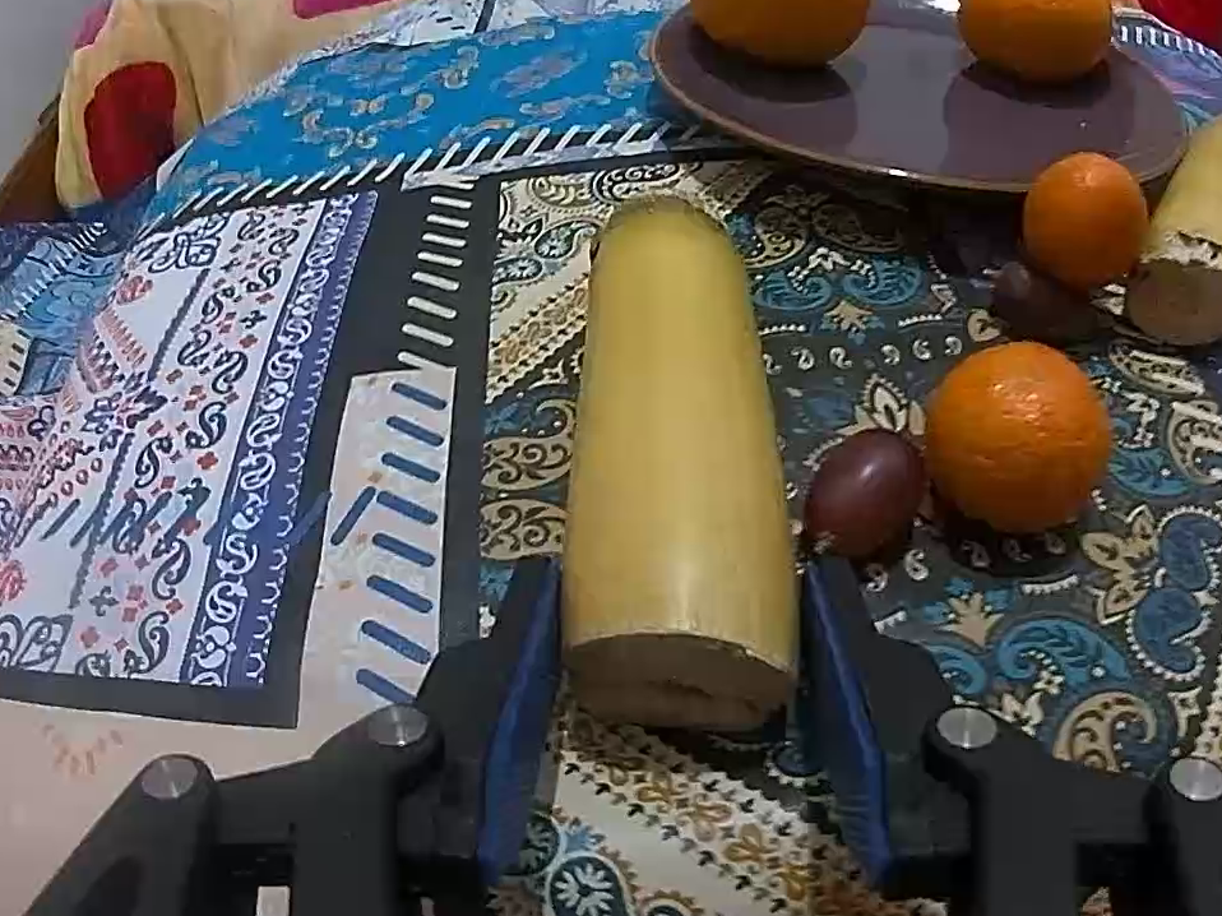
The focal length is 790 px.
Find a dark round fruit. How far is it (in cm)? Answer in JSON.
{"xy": [862, 489], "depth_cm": 13.4}
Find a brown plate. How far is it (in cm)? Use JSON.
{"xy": [921, 100], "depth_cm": 26.2}
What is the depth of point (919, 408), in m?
0.167
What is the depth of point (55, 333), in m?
0.333
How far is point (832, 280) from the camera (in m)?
0.196
